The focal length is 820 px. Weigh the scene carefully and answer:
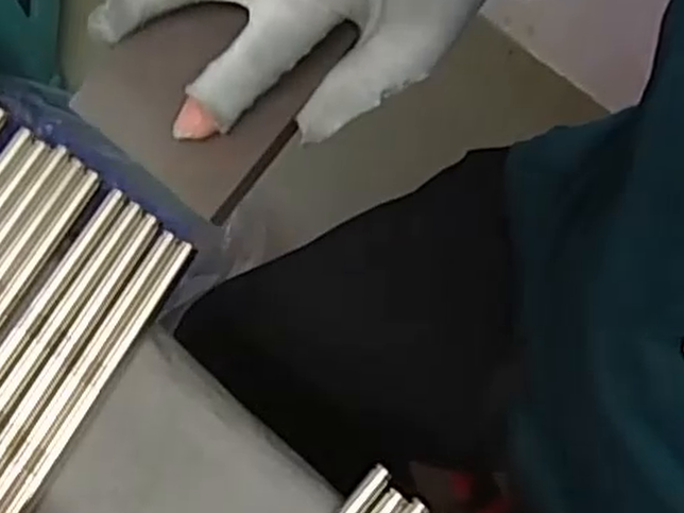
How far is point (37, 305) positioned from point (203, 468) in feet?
0.27

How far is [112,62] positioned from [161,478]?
0.15 m

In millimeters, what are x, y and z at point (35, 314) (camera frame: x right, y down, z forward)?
(-111, 21, 289)

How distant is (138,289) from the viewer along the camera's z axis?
29.5 centimetres

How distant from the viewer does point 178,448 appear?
0.29m

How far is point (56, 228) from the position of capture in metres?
0.30

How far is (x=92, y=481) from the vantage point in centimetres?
28.1

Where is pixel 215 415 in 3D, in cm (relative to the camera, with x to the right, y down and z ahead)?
(-4.6, 5.6, 29.3)

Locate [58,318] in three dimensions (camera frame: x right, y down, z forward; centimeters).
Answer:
(-10.3, 2.2, 28.9)

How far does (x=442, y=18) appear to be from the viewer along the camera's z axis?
0.935 ft

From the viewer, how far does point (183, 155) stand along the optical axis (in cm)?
28.3

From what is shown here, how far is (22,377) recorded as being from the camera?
0.28 meters

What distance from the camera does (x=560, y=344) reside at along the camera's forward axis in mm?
374

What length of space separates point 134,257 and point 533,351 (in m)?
0.23

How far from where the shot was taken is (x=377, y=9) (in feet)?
0.91
